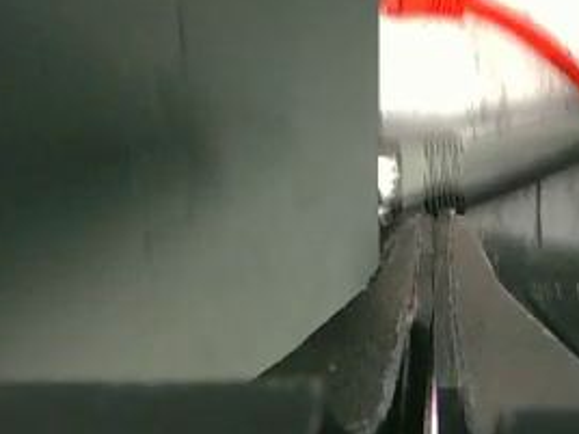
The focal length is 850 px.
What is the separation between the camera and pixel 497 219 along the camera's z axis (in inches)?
9.62

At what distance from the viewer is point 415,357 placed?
3.49 inches

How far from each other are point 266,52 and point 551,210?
13.0 cm

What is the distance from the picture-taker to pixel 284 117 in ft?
0.555

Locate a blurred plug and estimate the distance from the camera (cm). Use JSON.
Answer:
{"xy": [446, 167], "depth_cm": 22.8}

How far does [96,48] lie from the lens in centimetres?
14.7

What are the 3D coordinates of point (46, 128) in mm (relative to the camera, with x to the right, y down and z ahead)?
(-39, -15, 147)

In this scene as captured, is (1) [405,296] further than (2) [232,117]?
No

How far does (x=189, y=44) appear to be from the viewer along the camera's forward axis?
15.5cm

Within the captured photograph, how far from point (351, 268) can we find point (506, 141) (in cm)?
7.7

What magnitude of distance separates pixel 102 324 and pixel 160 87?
43 mm

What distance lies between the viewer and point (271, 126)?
6.62 inches

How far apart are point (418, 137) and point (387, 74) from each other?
0.066ft

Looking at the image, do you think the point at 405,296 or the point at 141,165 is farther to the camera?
the point at 141,165

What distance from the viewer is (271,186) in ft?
0.562

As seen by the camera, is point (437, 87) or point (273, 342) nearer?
point (273, 342)

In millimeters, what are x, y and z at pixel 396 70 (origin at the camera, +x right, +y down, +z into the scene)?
(27, -37, 212)

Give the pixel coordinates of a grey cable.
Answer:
(549, 139)

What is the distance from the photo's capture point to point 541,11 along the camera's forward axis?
0.234 metres
